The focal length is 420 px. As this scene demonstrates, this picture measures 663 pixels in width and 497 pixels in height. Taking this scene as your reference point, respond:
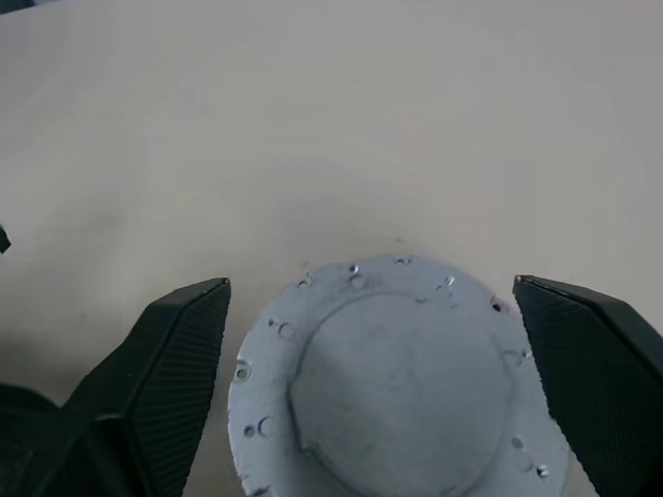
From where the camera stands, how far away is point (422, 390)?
0.114m

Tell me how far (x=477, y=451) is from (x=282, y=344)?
0.058 metres

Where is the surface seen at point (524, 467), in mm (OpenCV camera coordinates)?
(47, 53, 103)

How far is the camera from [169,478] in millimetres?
66

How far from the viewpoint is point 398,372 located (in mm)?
117

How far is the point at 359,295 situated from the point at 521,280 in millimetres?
50

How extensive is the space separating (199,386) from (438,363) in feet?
0.222

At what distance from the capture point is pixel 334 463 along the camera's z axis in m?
0.106

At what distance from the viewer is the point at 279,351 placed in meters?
0.122

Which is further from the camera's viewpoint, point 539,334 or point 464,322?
point 464,322

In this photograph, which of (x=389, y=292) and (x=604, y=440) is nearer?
(x=604, y=440)

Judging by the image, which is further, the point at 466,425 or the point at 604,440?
the point at 466,425

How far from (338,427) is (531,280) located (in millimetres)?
60

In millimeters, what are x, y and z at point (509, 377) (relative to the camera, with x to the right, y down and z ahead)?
(48, 35, 114)

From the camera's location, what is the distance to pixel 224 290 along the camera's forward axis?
9.5cm

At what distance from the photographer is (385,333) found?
0.407 feet

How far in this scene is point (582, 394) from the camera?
75mm

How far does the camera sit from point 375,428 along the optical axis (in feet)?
0.359

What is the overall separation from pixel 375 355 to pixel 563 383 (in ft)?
0.167

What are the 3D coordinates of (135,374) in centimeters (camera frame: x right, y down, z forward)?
(-2.8, 1.8, 6.0)
